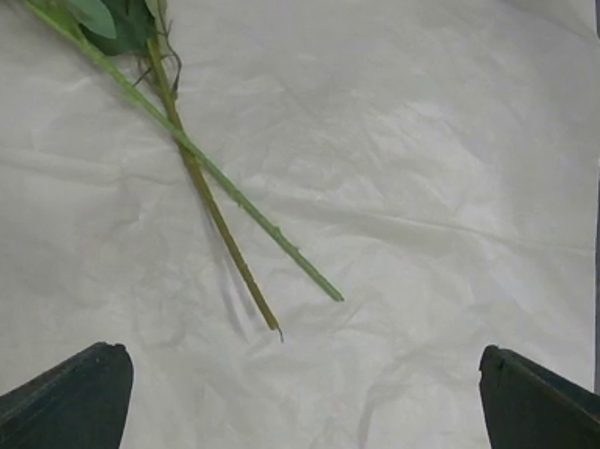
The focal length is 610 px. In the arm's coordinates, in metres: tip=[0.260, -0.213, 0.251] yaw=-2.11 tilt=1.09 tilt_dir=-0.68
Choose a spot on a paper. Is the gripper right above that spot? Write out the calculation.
Paper: at (395, 75)
Where the gripper would land: (206, 382)
Gap right in the image ≈ 0.125 m
Gap up in the image ≈ 0.217 m
Image right, in the arm's axes = (cos(yaw), sin(yaw)) = (cos(-2.11), sin(-2.11)) = (-0.513, -0.858)
Image up, in the arm's axes = (-sin(yaw), cos(yaw)) = (0.858, -0.513)
Move = gap right × image right + gap up × image up = 0.125 × (-0.513, -0.858) + 0.217 × (0.858, -0.513) = (0.122, -0.219) m
Goal = tip + move = (0.260, -0.213) + (0.122, -0.219) = (0.382, -0.432) m
Distance to move = √(0.122² + (-0.219)²) = 0.251 m
Lined up (within 0.02 m)? 0.251 ≥ 0.02, so no
